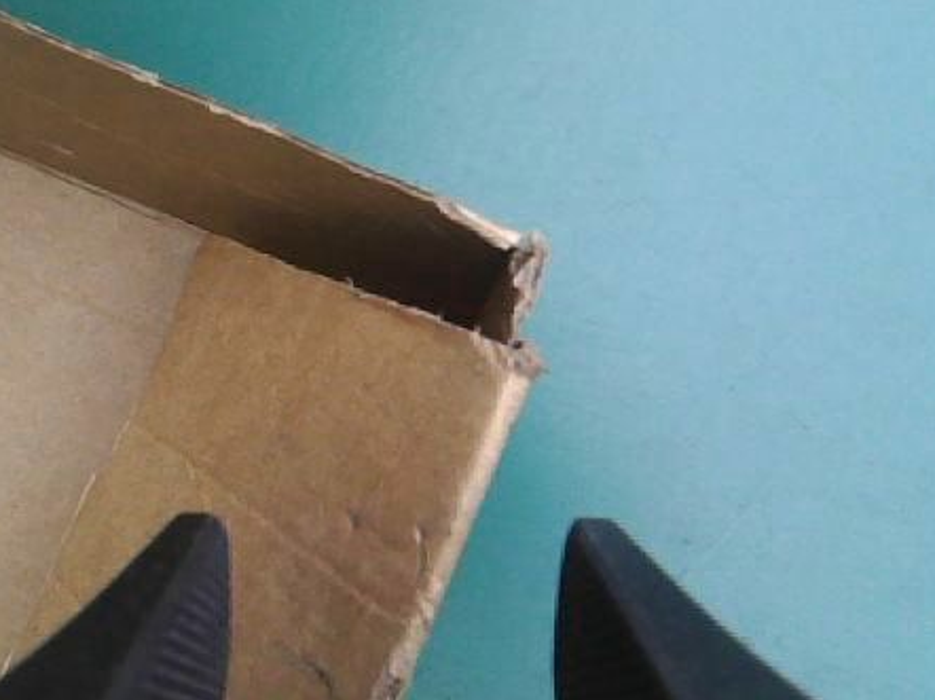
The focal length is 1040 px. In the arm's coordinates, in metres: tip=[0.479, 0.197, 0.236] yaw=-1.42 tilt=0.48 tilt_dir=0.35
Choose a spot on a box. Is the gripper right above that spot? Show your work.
Box: at (41, 303)
Where the gripper would land: (400, 575)
Offset right in the picture ≈ -0.102 m
Offset up in the picture ≈ 0.050 m
Picture right, in the arm's axes = (cos(yaw), sin(yaw)) = (cos(-1.42), sin(-1.42)) = (0.150, -0.989)
Picture up, in the arm's axes = (-sin(yaw), cos(yaw)) = (0.989, 0.150)
Move = offset right × picture right + offset up × picture up = -0.102 × (0.150, -0.989) + 0.050 × (0.989, 0.150) = (0.034, 0.108) m
Goal = tip + move = (0.479, 0.197) + (0.034, 0.108) = (0.513, 0.305) m
Length of the move = √(0.034² + 0.108²) = 0.113 m
Lined up (within 0.02 m)? 0.113 ≥ 0.02, so no
